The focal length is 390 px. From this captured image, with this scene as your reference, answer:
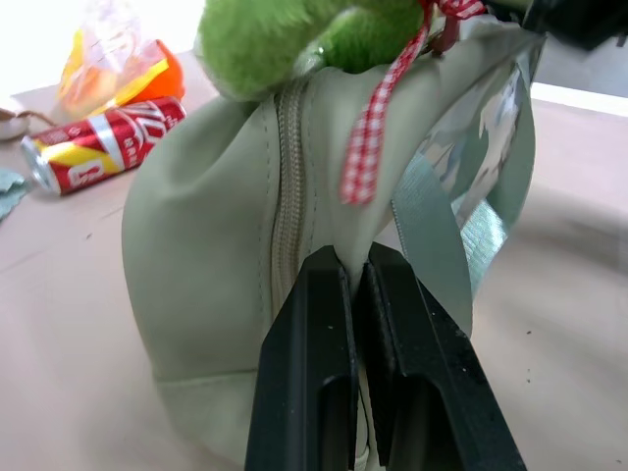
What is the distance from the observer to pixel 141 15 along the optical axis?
374mm

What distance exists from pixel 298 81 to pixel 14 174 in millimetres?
354

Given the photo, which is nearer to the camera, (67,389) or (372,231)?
(372,231)

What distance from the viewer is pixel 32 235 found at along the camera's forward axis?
0.300 m

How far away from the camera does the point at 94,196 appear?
0.343 m

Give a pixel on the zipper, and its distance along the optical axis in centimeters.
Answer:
(285, 205), 10.5 centimeters

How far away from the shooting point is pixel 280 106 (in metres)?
0.100

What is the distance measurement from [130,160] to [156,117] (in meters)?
0.049

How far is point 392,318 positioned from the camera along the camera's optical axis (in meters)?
0.066

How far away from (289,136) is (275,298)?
4.7cm

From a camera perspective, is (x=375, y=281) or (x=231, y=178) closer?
(x=375, y=281)

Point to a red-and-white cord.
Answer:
(369, 148)

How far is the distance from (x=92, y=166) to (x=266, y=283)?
29.6 cm

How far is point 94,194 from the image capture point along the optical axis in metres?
0.345

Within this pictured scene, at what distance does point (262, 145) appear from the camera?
0.330 ft

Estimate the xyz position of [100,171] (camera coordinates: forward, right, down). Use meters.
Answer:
(0.344, -0.191, -0.058)

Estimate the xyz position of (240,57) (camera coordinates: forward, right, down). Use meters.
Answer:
(0.091, -0.017, -0.042)

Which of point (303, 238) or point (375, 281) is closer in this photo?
point (375, 281)

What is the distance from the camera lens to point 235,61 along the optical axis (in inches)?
3.63
